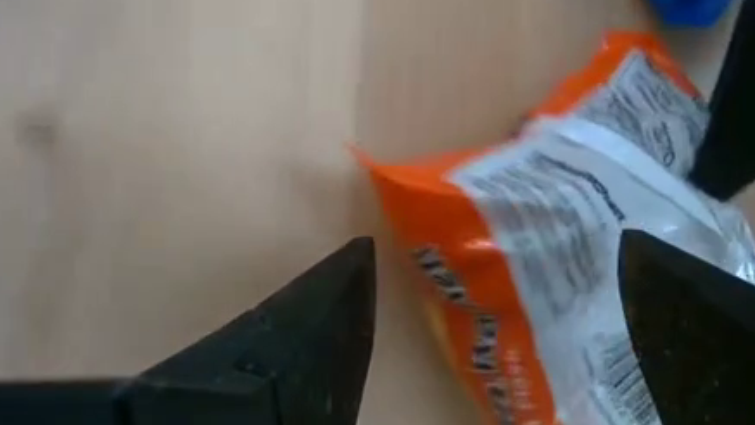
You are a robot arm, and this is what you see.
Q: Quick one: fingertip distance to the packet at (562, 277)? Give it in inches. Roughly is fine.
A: It measures 1 inch.
